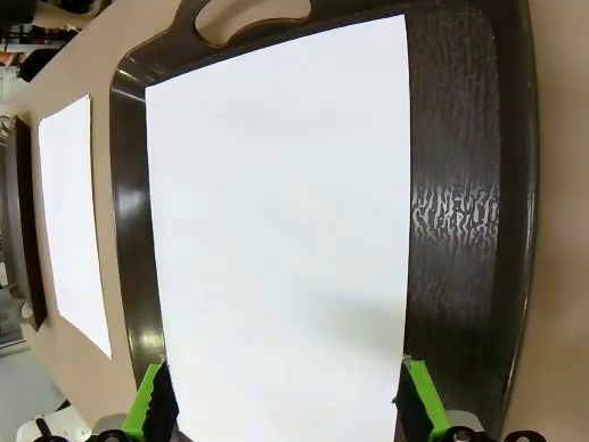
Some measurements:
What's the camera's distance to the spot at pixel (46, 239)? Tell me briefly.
Somewhere near 56.1 cm.
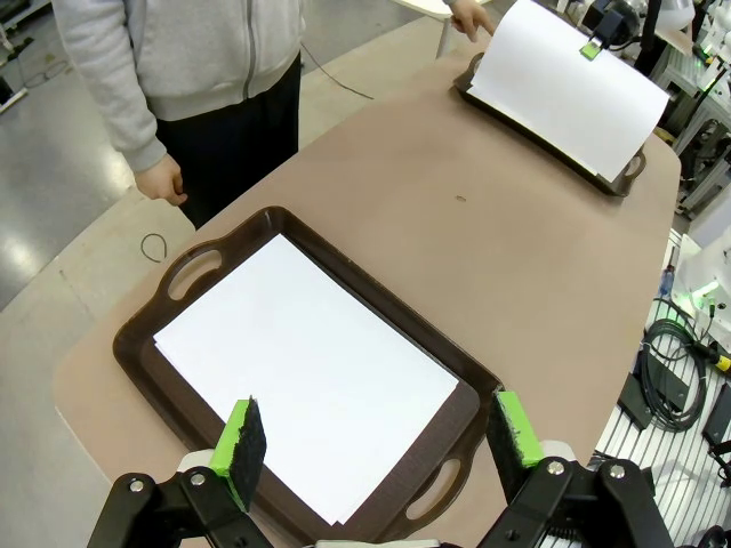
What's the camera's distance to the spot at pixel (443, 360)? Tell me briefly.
Somewhere near 47.6 cm.
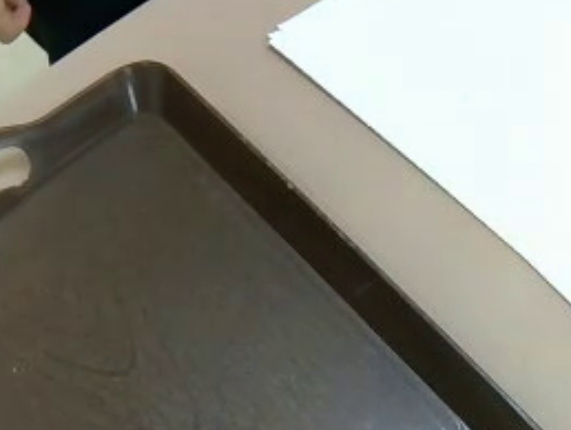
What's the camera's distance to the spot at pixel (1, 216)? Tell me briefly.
Somewhere near 46.9 cm.
